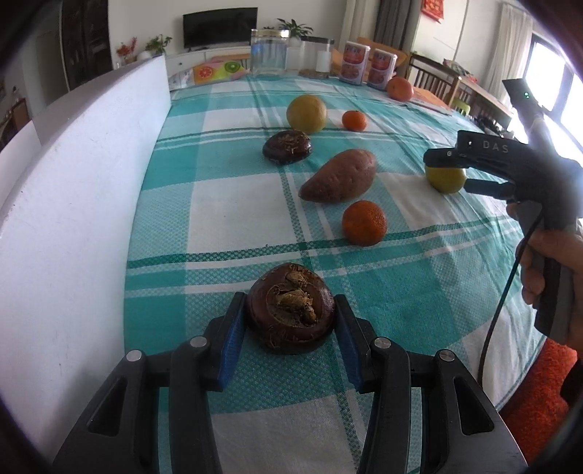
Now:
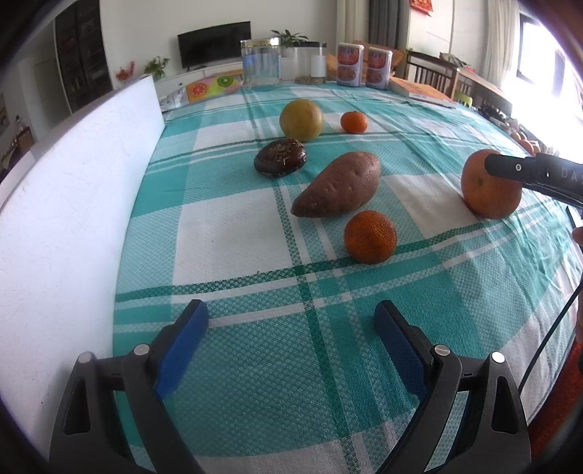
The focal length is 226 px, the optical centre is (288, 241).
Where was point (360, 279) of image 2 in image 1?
[354, 258]
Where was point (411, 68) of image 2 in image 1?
[412, 70]
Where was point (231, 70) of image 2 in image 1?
[232, 54]
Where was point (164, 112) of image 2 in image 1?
[171, 91]
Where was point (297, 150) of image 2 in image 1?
[305, 142]
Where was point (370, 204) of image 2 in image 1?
[366, 195]
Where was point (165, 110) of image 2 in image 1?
[171, 89]
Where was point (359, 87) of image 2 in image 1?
[360, 85]
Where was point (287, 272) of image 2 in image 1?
[292, 247]
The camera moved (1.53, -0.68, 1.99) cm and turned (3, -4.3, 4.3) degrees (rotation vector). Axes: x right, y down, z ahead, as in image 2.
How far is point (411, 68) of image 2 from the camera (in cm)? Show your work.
Same point in image 1: (412, 70)
Lens distortion: too large to triangulate
Depth ≈ 155.6 cm
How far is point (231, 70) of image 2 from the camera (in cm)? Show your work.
Same point in image 1: (232, 54)
Lens distortion: too large to triangulate
Depth ≈ 197.5 cm
